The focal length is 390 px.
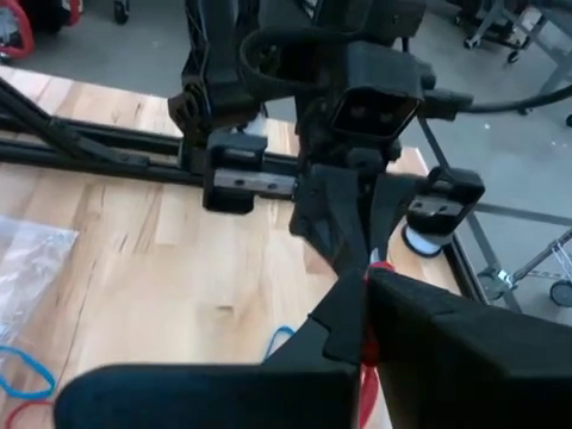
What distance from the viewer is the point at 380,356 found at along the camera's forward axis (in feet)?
0.278

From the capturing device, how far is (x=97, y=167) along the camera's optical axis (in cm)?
48.9

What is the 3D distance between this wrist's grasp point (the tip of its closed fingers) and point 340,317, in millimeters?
37

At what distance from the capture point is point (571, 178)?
8.160 ft

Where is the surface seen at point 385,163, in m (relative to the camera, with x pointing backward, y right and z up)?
(-0.253, 0.067, 0.034)

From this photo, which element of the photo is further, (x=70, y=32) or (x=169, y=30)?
(x=169, y=30)

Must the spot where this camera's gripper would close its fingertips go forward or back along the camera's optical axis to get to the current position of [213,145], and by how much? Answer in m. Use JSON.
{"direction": "forward", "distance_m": 0.111}

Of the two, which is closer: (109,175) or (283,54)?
(283,54)

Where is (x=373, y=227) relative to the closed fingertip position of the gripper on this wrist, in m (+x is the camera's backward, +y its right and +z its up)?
(-0.112, 0.030, 0.012)

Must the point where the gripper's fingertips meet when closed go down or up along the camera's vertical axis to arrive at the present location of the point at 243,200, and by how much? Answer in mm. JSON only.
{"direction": "up", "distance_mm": 28}

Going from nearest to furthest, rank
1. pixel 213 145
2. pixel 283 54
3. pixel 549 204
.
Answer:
pixel 213 145
pixel 283 54
pixel 549 204

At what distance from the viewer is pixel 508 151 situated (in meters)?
2.500

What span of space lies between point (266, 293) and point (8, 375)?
0.770ft

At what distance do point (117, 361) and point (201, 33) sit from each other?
0.320 m

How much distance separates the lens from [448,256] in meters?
0.558

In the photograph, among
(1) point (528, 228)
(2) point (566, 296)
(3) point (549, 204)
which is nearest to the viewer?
(2) point (566, 296)

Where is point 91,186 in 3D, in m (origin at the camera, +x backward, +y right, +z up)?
(-0.482, -0.230, 0.033)

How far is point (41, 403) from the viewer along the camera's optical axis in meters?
0.326

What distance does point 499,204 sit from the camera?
2.030 m

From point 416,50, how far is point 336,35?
348.3 centimetres

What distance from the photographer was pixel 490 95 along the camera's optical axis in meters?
3.069

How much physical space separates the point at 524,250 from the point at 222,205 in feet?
6.506

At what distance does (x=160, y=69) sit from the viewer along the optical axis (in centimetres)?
198.3

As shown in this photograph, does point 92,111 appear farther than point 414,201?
Yes

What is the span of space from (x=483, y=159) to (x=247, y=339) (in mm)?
2357

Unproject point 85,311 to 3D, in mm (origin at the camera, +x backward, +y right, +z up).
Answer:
(-382, -189, -92)

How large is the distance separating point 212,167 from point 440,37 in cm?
418.8
